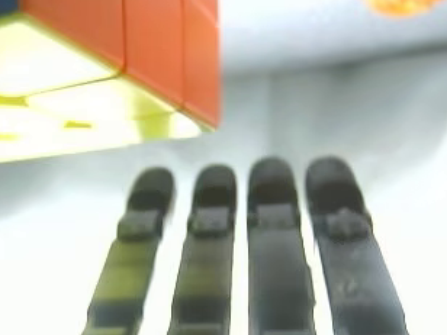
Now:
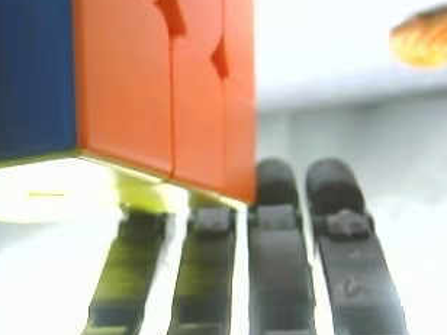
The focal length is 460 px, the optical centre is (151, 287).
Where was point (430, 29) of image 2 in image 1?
out of view
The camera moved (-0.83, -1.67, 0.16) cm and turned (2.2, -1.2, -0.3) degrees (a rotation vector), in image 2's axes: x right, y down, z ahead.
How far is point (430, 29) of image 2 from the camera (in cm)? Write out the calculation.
Match in image 1: out of view, so can't triangulate
Depth by eye ≈ 19.3 cm
